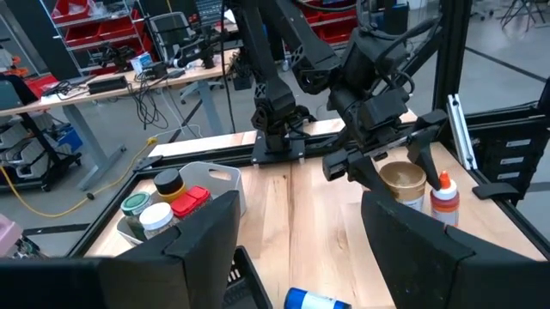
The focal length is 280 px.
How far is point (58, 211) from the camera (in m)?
2.202
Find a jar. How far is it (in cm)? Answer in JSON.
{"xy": [134, 204], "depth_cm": 42.9}
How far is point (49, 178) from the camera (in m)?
2.526
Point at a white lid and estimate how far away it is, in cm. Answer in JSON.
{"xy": [157, 215], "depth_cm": 39.5}
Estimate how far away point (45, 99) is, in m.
2.048
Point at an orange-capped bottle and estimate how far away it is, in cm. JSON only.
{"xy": [445, 196], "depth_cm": 37.0}
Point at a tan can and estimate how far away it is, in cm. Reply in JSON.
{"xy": [401, 174], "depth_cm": 38.0}
